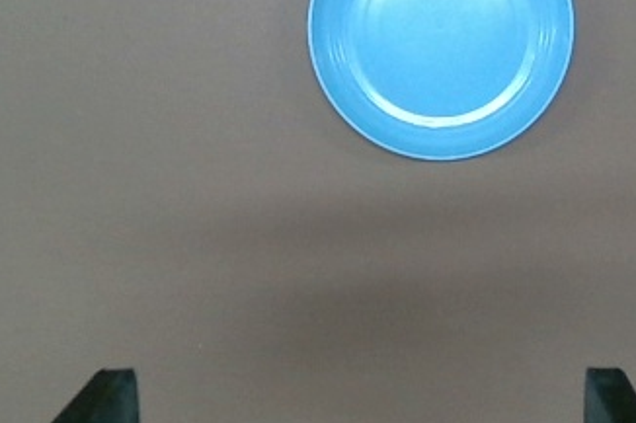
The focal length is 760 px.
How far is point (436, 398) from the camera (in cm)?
61.8
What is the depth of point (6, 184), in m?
0.597
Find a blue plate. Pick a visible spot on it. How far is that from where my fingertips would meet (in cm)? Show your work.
Where the fingertips would meet: pixel (364, 385), depth: about 16.4 cm
Blue plate: pixel (441, 14), depth: about 58.2 cm
Ahead = object depth - fingertip depth = 58.2 - 16.4 = 41.8 cm
Right of the fingertips: about 3.3 cm
Down from the fingertips: about -12.8 cm
Distance = sqrt(ahead^2 + right^2 + down^2) = sqrt(41.8^2 + 3.3^2 + (-12.8)^2) = 43.8 cm
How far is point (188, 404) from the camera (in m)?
0.616
